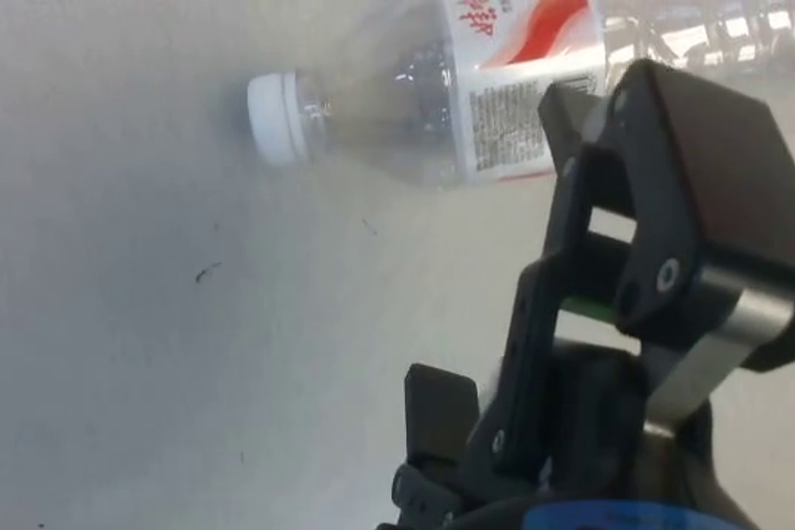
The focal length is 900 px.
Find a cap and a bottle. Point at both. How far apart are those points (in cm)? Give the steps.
Cap: at (270, 92), depth ≈ 32.3 cm
Bottle: at (432, 89), depth ≈ 31.0 cm
Gap in the image plane ≈ 5.7 cm
Depth gap = 32.3 - 31.0 = 1.3 cm
Straight-line distance = sqrt(gap in the image plane^2 + depth gap^2) = sqrt(5.7^2 + 1.3^2) = 5.8 cm
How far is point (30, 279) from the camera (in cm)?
41.6
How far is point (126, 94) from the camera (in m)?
0.359
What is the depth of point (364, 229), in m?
0.408
